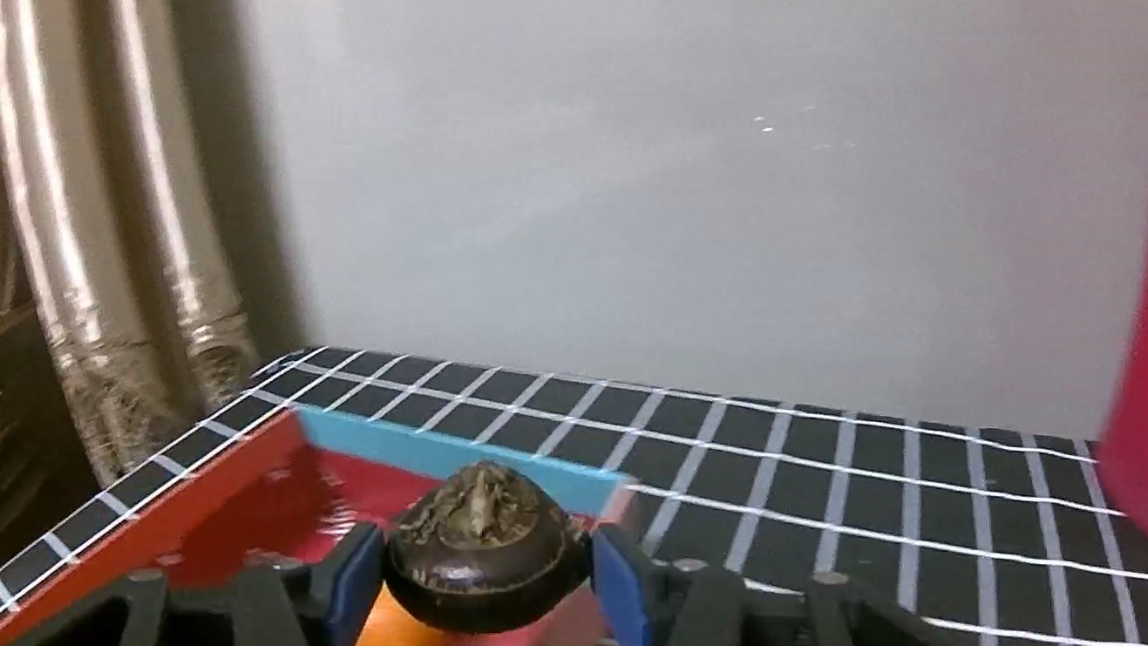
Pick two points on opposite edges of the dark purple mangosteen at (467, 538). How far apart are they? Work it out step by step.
True span ≈ 3.5 cm
Edge pixels: (428, 491), (536, 621)
Span in pixels = √((536 - 428)² + (621 - 491)²) = 169 px
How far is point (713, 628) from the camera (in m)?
0.074
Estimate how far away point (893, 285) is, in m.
0.315
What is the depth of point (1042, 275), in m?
0.259
